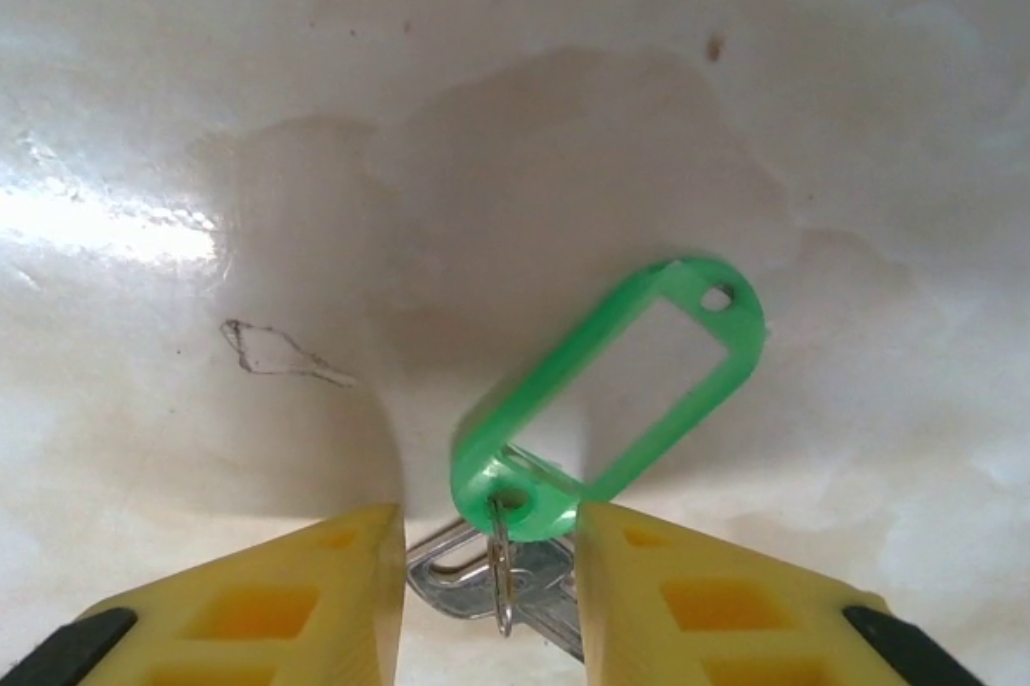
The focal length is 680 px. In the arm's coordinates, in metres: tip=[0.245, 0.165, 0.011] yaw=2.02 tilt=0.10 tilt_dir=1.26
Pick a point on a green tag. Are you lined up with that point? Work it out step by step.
Green tag: at (540, 492)
Going straight down, the gripper lands at: (489, 511)
Offset right in the picture ~ 0.007 m
Offset up in the picture ~ 0.003 m
Picture right, in the arm's axes = (cos(yaw), sin(yaw)) = (cos(2.02), sin(2.02)) = (-0.434, 0.901)
Picture up, in the arm's axes = (-sin(yaw), cos(yaw)) = (-0.901, -0.434)
Move = offset right * picture right + offset up * picture up = 0.007 * (-0.434, 0.901) + 0.003 * (-0.901, -0.434) = (-0.006, 0.005) m
Target = tip + move = (0.245, 0.165) + (-0.006, 0.005) = (0.239, 0.170) m
Length of the move = sqrt((-0.006)**2 + 0.005**2) = 0.008 m
Lined up (within 0.02 m)? 0.008 < 0.02, so yes
